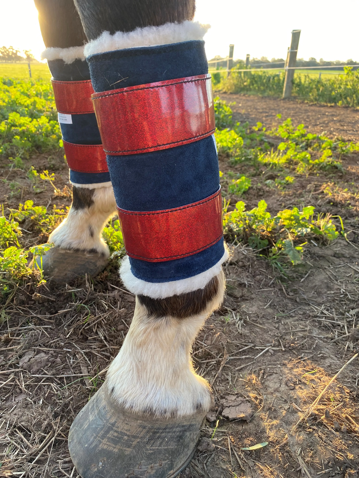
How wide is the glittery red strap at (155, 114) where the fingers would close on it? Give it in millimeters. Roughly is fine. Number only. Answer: 73
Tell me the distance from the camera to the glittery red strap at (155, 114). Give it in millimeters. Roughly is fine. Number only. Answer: 467
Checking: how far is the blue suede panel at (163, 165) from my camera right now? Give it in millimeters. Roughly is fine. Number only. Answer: 480
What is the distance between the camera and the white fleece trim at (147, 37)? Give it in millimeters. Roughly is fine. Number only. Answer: 462
